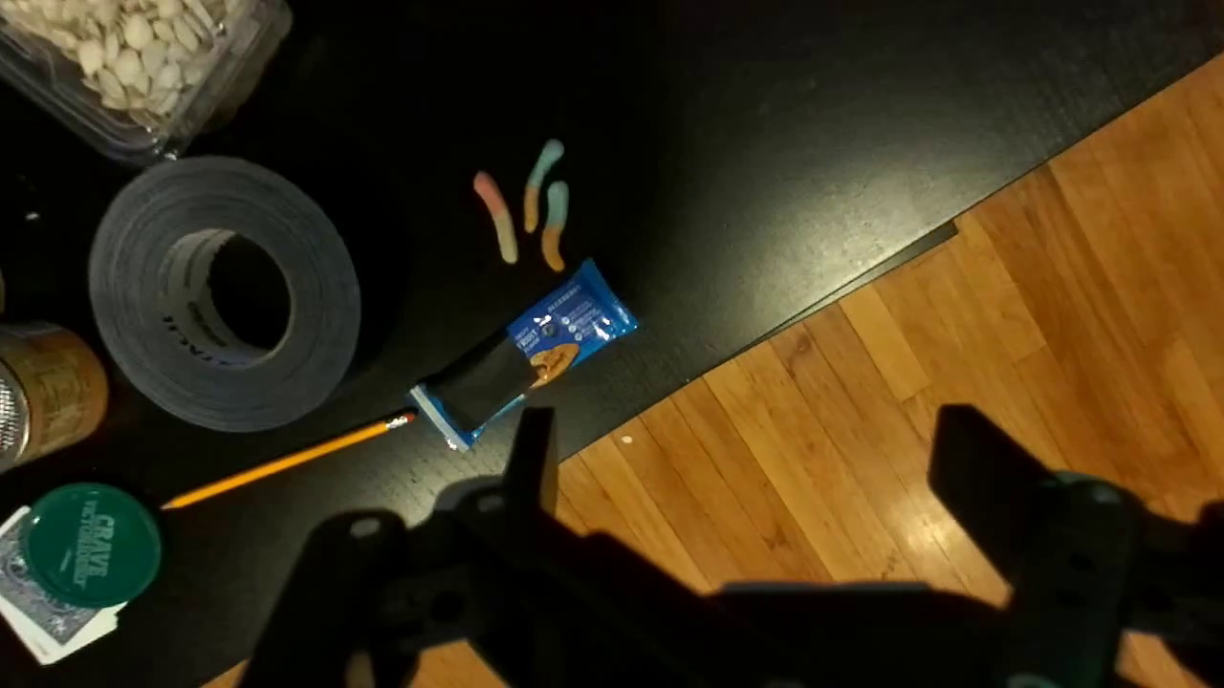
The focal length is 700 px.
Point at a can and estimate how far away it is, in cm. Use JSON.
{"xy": [57, 392], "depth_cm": 40.9}
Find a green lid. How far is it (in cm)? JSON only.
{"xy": [91, 545], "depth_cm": 46.3}
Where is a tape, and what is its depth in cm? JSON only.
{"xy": [320, 306], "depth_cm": 39.0}
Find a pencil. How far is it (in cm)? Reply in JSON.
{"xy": [288, 462], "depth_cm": 45.7}
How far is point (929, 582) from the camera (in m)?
1.248
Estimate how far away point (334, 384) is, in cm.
39.9
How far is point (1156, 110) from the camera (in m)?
1.076
